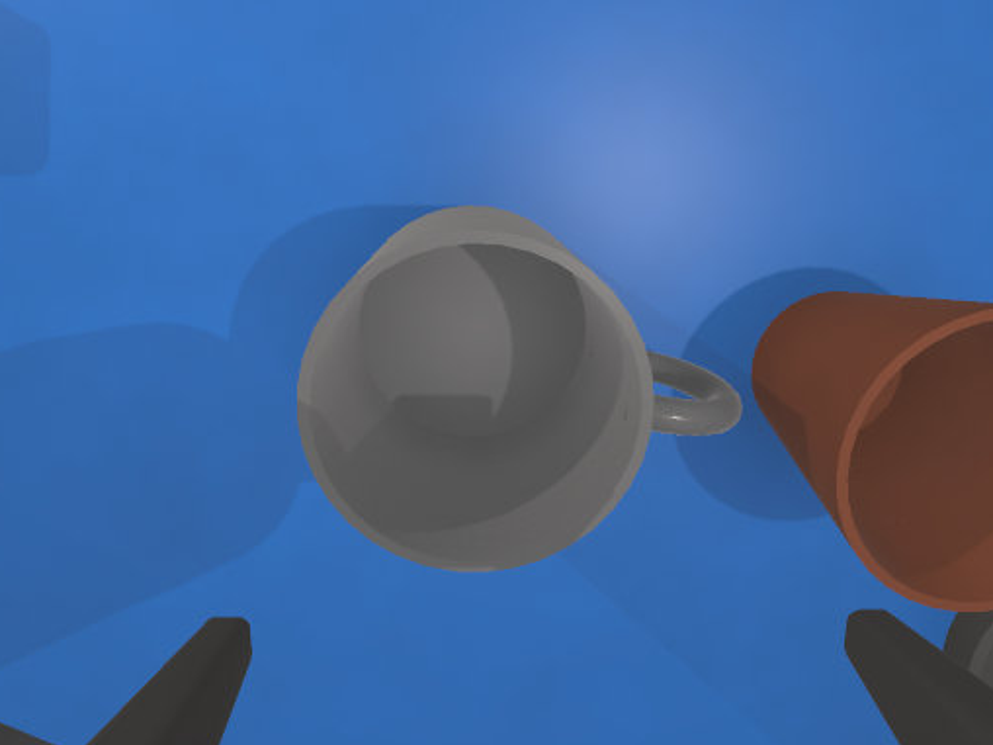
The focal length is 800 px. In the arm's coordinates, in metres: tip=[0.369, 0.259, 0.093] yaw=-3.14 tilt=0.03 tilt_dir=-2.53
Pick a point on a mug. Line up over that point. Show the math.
Mug: at (485, 394)
Going straight down, the gripper lands at: (499, 351)
Offset right in the image ≈ -0.005 m
Offset up in the image ≈ -0.016 m
Image right, in the arm's axes = (cos(yaw), sin(yaw)) = (cos(-3.14), sin(-3.14)) = (-1.000, -0.002)
Image up, in the arm's axes = (-sin(yaw), cos(yaw)) = (0.002, -1.000)
Move = offset right × image right + offset up × image up = -0.005 × (-1.000, -0.002) + (-0.016) × (0.002, -1.000) = (0.005, 0.016) m
Goal = tip + move = (0.369, 0.259) + (0.005, 0.016) = (0.374, 0.275) m
Length of the move = √(0.005² + 0.016²) = 0.017 m
Already lined up (within 0.02 m)? 0.017 < 0.02, so yes
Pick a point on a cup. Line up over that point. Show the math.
Cup: at (954, 438)
Going straight down, the gripper lands at: (499, 351)
Offset right in the image ≈ 0.153 m
Offset up in the image ≈ -0.022 m
Image right, in the arm's axes = (cos(yaw), sin(yaw)) = (cos(-3.14), sin(-3.14)) = (-1.000, -0.002)
Image up, in the arm's axes = (-sin(yaw), cos(yaw)) = (0.002, -1.000)
Move = offset right × image right + offset up × image up = 0.153 × (-1.000, -0.002) + (-0.022) × (0.002, -1.000) = (-0.153, 0.022) m
Goal = tip + move = (0.369, 0.259) + (-0.153, 0.022) = (0.216, 0.281) m
Length of the move = √((-0.153)² + 0.022²) = 0.155 m
Already lined up (within 0.02 m)? 0.155 ≥ 0.02, so no
